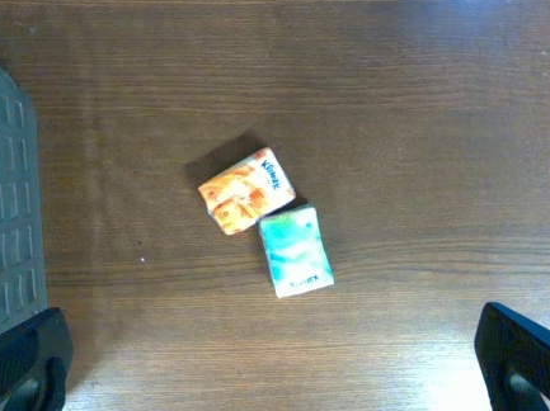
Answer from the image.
> How long is the orange pack in actual size (mm)?
approx. 75 millimeters
> I want to know how far the orange pack is from the camera. (in mm)
approx. 374 millimeters
> Let me know whether the orange pack exceeds 20 millimeters in width. (yes/no)
yes
